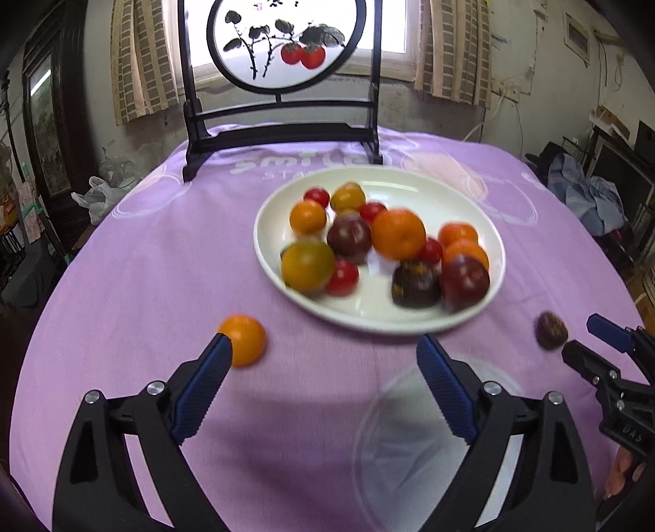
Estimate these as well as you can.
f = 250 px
Question: Which sits in front relative to the camera, the loose orange at <244, 340> or the white plate at <409, 180>? Tell me briefly.
Answer: The loose orange sits closer.

Question: Which is further off, pixel <239, 404> or pixel <256, 471>? Tell me briefly.
Answer: That would be pixel <239, 404>.

Question: Depth to pixel <210, 429>, please. Tell me briefly.
Answer: Looks like 13.3 centimetres.

Question: Does pixel <509, 249> lie beyond 20 centimetres of the camera?
Answer: Yes

